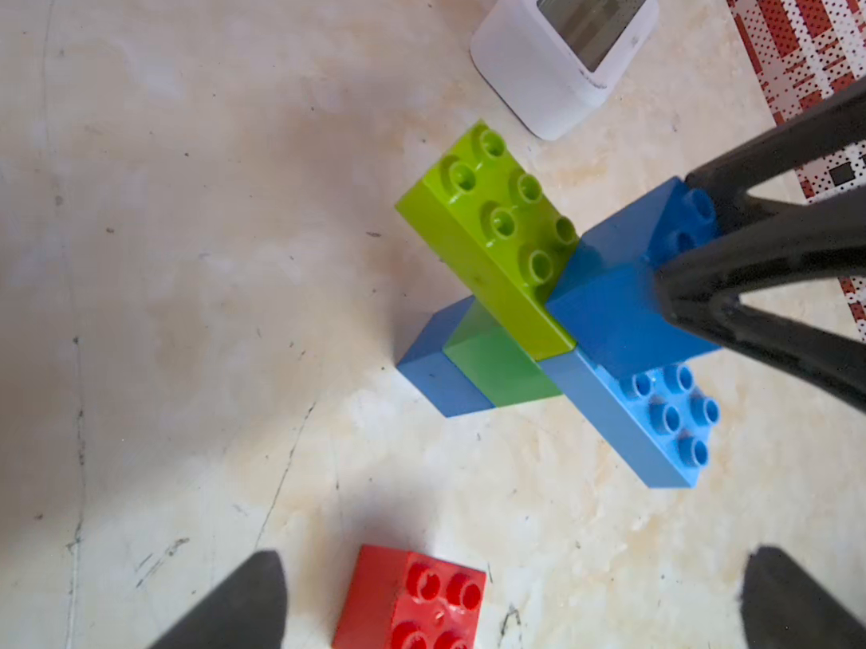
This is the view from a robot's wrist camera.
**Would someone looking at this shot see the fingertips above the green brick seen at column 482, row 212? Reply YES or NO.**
NO

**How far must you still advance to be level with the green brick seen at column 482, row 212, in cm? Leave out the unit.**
7.8

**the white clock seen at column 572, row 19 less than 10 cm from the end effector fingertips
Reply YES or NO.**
NO

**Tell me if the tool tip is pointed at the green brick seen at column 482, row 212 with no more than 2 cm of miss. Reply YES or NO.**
NO

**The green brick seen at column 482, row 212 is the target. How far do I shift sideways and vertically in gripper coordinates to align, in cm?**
left by 0.8 and up by 3.5

